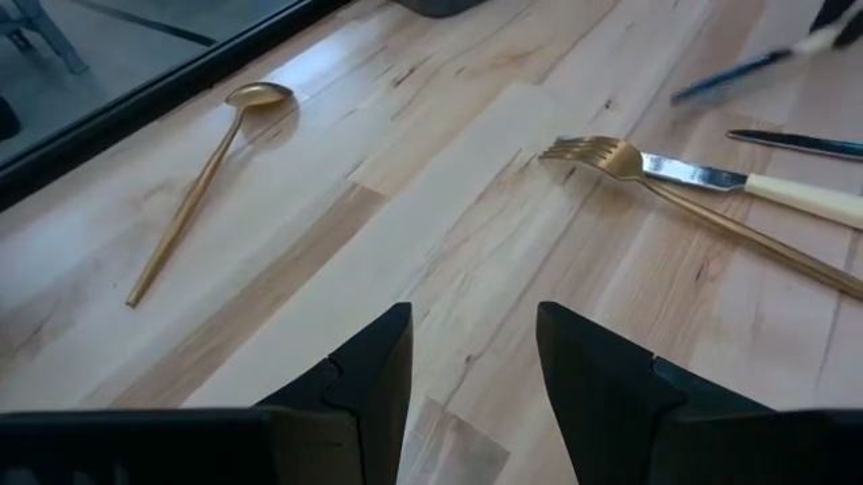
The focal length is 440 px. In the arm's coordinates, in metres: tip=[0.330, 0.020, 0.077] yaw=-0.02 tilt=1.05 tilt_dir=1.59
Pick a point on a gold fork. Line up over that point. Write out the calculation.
Gold fork: pixel (603, 152)
Spot straight below the gripper: (475, 433)
Offset right in the image ≈ 0.080 m
Offset up in the image ≈ 0.145 m
Image right, in the arm's axes = (cos(yaw), sin(yaw)) = (cos(-0.02), sin(-0.02)) = (1.000, -0.020)
Image up, in the arm's axes = (-sin(yaw), cos(yaw)) = (0.020, 1.000)
Move = offset right × image right + offset up × image up = 0.080 × (1.000, -0.020) + 0.145 × (0.020, 1.000) = (0.083, 0.143) m
New position = tip + move = (0.330, 0.020) + (0.083, 0.143) = (0.413, 0.163) m
Distance to move = √(0.083² + 0.143²) = 0.165 m
Already lined up (within 0.02 m)? 0.165 ≥ 0.02, so no
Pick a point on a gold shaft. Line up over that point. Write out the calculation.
Gold shaft: pixel (798, 260)
Spot straight below the gripper: (475, 433)
Offset right in the image ≈ 0.160 m
Offset up in the image ≈ 0.074 m
Image right, in the arm's axes = (cos(yaw), sin(yaw)) = (cos(-0.02), sin(-0.02)) = (1.000, -0.020)
Image up, in the arm's axes = (-sin(yaw), cos(yaw)) = (0.020, 1.000)
Move = offset right × image right + offset up × image up = 0.160 × (1.000, -0.020) + 0.074 × (0.020, 1.000) = (0.161, 0.071) m
New position = tip + move = (0.330, 0.020) + (0.161, 0.071) = (0.491, 0.091) m
Distance to move = √(0.161² + 0.071²) = 0.176 m
Already lined up (within 0.02 m)? 0.176 ≥ 0.02, so no
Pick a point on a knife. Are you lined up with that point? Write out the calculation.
Knife: pixel (838, 206)
Spot straight below the gripper: (475, 433)
Offset right in the image ≈ 0.191 m
Offset up in the image ≈ 0.104 m
Image right, in the arm's axes = (cos(yaw), sin(yaw)) = (cos(-0.02), sin(-0.02)) = (1.000, -0.020)
Image up, in the arm's axes = (-sin(yaw), cos(yaw)) = (0.020, 1.000)
Move = offset right × image right + offset up × image up = 0.191 × (1.000, -0.020) + 0.104 × (0.020, 1.000) = (0.193, 0.100) m
New position = tip + move = (0.330, 0.020) + (0.193, 0.100) = (0.523, 0.120) m
Distance to move = √(0.193² + 0.100²) = 0.217 m
Lined up (within 0.02 m)? 0.217 ≥ 0.02, so no
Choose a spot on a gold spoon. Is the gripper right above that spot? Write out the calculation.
Gold spoon: pixel (252, 94)
Spot straight below the gripper: (475, 433)
Offset right in the image ≈ -0.154 m
Offset up in the image ≈ 0.242 m
Image right, in the arm's axes = (cos(yaw), sin(yaw)) = (cos(-0.02), sin(-0.02)) = (1.000, -0.020)
Image up, in the arm's axes = (-sin(yaw), cos(yaw)) = (0.020, 1.000)
Move = offset right × image right + offset up × image up = -0.154 × (1.000, -0.020) + 0.242 × (0.020, 1.000) = (-0.149, 0.245) m
New position = tip + move = (0.330, 0.020) + (-0.149, 0.245) = (0.181, 0.265) m
Distance to move = √((-0.149)² + 0.245²) = 0.287 m
Lined up (within 0.02 m)? 0.287 ≥ 0.02, so no
